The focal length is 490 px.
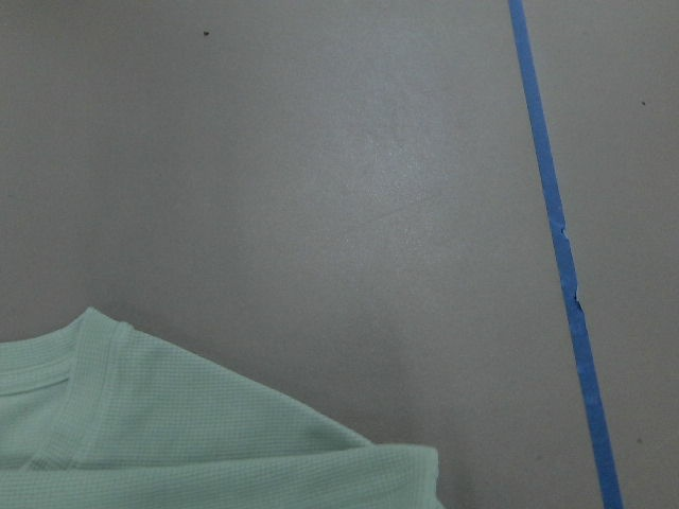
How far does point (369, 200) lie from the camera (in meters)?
0.292

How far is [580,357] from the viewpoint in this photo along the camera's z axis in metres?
0.270

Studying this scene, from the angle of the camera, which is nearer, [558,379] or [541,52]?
[558,379]

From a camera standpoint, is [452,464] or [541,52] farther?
[541,52]

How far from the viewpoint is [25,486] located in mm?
230

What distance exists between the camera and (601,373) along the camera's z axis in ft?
0.878

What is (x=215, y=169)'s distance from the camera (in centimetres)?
29.4

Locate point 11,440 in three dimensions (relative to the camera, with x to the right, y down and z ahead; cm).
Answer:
(-16.0, 9.1, 23.7)

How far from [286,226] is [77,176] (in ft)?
0.417

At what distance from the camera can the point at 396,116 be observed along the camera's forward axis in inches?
12.36

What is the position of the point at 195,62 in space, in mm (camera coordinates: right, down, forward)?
(-94, -124, 319)

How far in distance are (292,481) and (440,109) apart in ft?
0.773

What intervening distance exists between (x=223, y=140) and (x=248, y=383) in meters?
0.147

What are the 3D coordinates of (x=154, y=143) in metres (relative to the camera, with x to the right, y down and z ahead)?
(-0.113, -0.066, 0.298)

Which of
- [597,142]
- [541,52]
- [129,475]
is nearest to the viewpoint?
[129,475]

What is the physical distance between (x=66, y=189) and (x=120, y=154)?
37 millimetres

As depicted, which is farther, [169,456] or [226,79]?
[226,79]

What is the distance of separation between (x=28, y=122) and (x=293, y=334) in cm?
20.9

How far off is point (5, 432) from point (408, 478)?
0.650ft

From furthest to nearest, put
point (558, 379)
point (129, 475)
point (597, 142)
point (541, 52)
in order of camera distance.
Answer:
point (541, 52) > point (597, 142) > point (558, 379) > point (129, 475)

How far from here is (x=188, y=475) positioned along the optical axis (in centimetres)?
23.8

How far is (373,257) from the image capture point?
0.919 feet

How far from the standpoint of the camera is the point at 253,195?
29.0 cm
